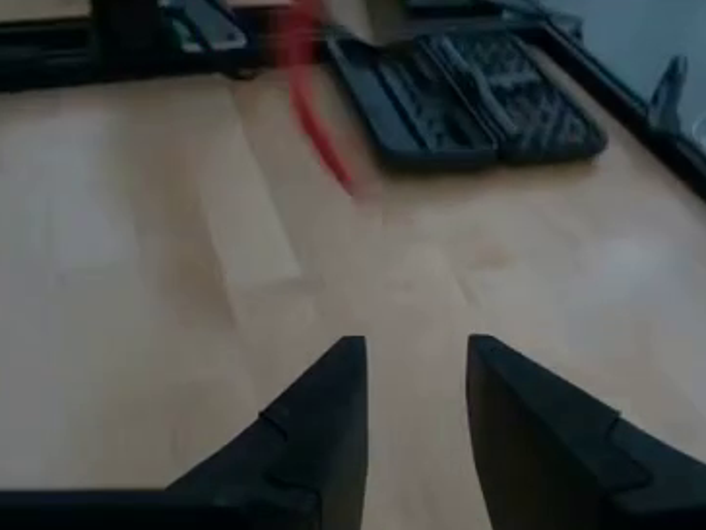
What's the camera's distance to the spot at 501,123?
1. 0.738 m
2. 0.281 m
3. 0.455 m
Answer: 3
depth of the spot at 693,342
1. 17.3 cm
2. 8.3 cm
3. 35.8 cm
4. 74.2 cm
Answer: 3
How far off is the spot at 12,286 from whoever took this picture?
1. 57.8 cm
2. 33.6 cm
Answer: 2
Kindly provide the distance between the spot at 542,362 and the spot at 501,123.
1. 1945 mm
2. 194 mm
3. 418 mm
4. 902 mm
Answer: 2
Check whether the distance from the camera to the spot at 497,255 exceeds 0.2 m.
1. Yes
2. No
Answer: 1
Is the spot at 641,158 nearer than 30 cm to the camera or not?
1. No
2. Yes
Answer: 1
